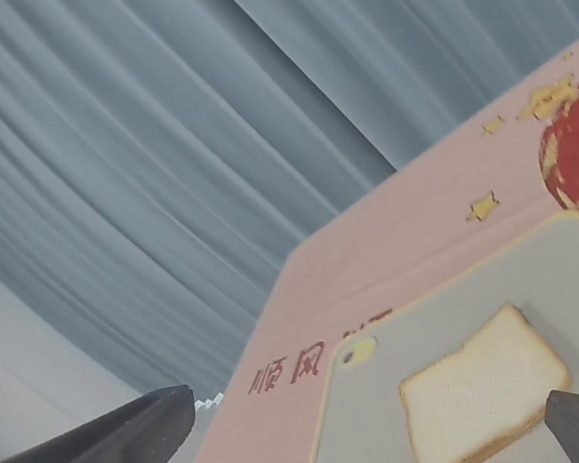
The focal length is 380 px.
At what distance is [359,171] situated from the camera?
43.53 inches

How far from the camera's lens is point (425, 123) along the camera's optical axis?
980 mm

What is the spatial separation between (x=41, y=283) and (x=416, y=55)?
272.4cm

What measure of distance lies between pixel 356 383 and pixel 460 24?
0.89m

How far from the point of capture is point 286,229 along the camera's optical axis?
55.43 inches

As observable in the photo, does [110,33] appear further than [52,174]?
No

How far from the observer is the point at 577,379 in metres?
0.14

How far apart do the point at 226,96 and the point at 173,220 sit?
2.131ft

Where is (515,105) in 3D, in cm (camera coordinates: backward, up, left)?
(-39.6, 15.8, -27.3)

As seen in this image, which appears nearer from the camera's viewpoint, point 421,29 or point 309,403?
point 309,403

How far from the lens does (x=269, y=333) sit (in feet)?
1.78

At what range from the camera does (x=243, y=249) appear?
1567mm

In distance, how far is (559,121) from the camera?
11.69 inches

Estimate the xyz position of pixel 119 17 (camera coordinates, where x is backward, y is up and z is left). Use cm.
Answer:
(-109.2, 66.7, 57.1)

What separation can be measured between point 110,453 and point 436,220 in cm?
36.1

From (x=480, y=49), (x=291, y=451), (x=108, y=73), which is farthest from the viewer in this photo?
(x=108, y=73)

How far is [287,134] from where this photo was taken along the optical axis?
3.756ft

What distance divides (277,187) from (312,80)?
0.44m

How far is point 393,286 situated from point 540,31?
0.83 m

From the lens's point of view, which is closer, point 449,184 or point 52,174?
point 449,184

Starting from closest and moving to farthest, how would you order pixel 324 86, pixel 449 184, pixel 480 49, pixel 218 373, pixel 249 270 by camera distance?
pixel 449 184
pixel 480 49
pixel 324 86
pixel 249 270
pixel 218 373

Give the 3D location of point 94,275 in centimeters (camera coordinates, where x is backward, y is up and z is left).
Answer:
(-210.9, -25.1, 111.6)

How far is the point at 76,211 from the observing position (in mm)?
1799
